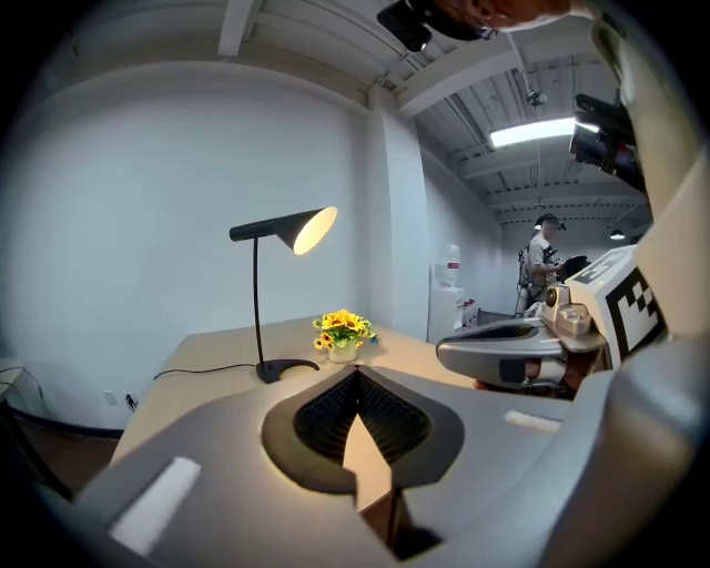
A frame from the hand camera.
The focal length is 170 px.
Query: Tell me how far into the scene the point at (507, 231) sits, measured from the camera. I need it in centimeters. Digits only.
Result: 400
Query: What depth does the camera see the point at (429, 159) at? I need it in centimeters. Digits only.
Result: 190
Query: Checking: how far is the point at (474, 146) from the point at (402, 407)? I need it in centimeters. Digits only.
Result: 343
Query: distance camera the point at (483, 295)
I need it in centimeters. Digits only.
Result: 342
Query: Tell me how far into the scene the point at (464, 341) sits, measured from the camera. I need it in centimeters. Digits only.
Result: 12
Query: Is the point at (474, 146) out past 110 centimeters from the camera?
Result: Yes.
